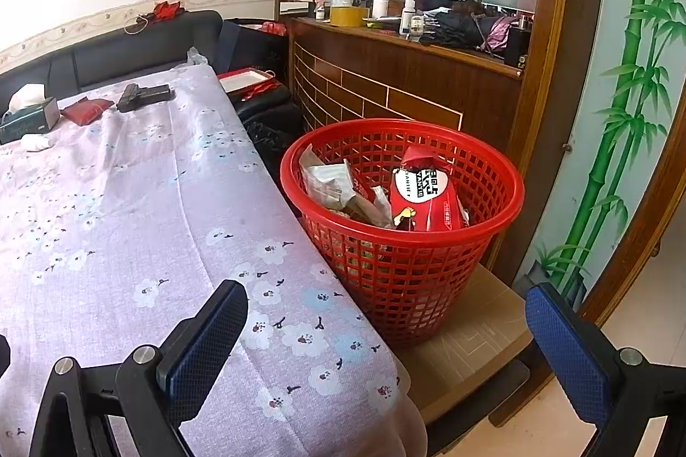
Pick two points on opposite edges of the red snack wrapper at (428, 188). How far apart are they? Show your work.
Physical span: about 6.1 cm
Edge pixels: (390, 194), (453, 185)
Span in the image = sqrt((453 - 390)^2 + (194 - 185)^2) = 64 px
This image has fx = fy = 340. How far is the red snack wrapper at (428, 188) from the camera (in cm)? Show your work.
Depth = focal length * physical span / span in the image = 340 * 6.1 / 64 = 32.4 cm
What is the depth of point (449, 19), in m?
0.564
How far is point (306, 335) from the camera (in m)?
0.178
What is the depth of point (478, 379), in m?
0.308
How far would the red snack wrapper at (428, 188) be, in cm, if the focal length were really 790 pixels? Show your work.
Depth = focal length * physical span / span in the image = 790 * 6.1 / 64 = 75.3 cm
